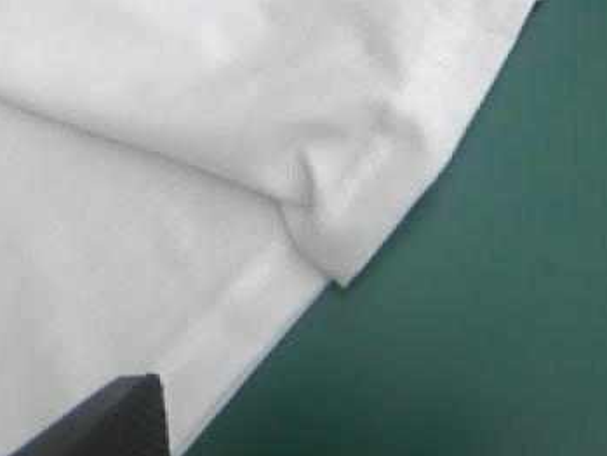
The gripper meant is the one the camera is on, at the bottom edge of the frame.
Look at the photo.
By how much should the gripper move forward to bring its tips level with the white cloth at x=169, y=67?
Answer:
roughly 14.5cm
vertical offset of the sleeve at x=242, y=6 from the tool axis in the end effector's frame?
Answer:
3.9cm up
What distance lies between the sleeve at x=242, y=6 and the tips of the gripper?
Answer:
roughly 17.0cm
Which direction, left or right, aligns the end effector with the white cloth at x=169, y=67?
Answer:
left
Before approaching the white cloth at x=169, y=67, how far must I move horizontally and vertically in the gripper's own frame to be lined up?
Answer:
7.1cm to the left, then 2.3cm up
